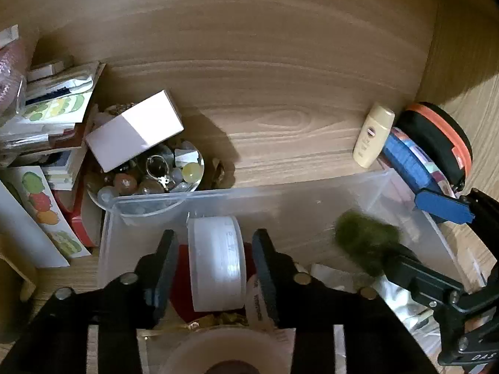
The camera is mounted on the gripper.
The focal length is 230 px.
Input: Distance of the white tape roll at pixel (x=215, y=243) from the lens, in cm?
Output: 12 cm
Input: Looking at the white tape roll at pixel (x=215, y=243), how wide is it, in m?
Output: 0.03 m
